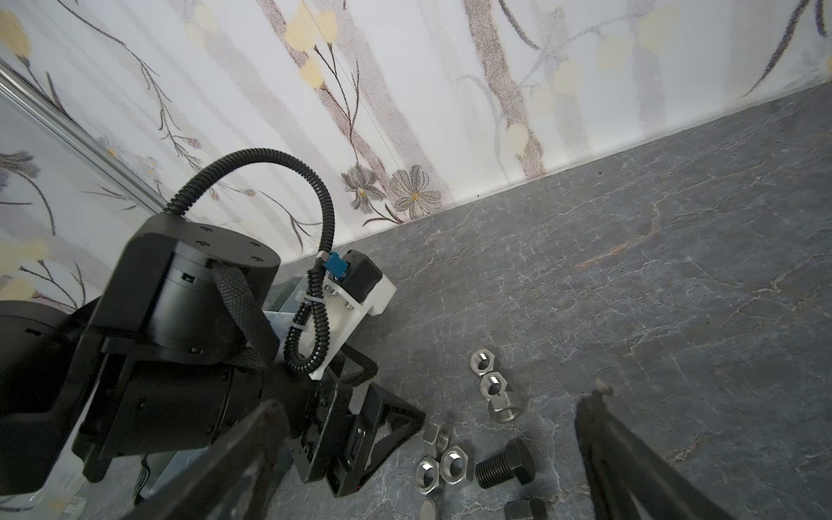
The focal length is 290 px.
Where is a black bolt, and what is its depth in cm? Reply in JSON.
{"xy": [509, 464], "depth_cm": 20.8}
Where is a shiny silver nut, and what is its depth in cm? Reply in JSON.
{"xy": [457, 464], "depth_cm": 24.5}
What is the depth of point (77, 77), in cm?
52.6
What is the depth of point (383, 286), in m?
0.225
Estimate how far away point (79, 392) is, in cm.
13.1
